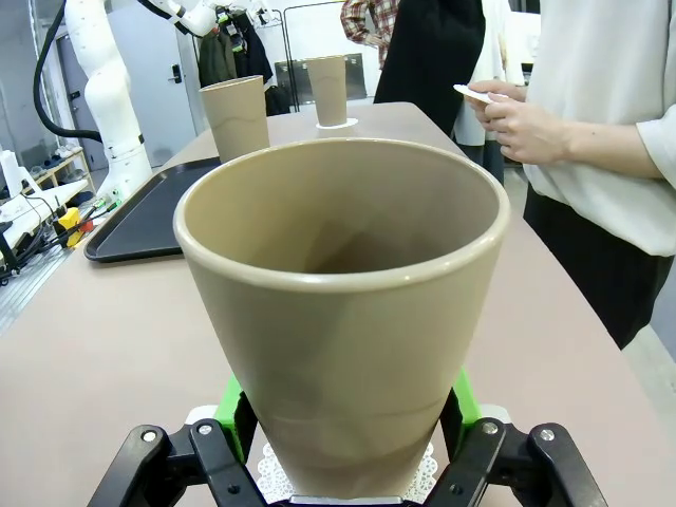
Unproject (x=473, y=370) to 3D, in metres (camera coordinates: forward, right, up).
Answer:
(0.231, 0.087, -0.070)

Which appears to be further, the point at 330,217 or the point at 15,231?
the point at 15,231

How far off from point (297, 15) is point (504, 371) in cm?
419.7

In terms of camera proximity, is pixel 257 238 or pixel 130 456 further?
pixel 257 238

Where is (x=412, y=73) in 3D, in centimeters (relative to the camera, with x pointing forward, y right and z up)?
(156.0, 32.7, 85.2)

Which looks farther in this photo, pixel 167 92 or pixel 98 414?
pixel 167 92

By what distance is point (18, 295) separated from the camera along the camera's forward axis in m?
0.66

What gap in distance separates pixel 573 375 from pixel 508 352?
1.92 inches

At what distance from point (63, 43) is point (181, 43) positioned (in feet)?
6.01

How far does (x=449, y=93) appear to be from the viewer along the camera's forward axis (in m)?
1.58

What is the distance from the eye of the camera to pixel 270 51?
357.8 centimetres

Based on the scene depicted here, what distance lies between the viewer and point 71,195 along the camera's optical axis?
102.3 cm

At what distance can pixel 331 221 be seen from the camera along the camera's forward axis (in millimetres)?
128

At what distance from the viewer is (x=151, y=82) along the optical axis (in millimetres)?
3392

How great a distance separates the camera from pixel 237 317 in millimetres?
70

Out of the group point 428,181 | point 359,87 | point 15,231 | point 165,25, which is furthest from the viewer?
point 359,87

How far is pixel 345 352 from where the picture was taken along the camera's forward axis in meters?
0.07

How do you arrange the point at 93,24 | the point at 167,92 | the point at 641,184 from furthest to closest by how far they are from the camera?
the point at 167,92, the point at 93,24, the point at 641,184

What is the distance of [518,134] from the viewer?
42.4cm

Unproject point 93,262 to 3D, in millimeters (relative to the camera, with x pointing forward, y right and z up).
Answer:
(419, -317, -1)

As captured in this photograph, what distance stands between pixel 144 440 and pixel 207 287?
5.5cm

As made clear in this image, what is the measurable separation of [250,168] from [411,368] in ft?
0.24

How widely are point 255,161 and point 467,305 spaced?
0.240ft
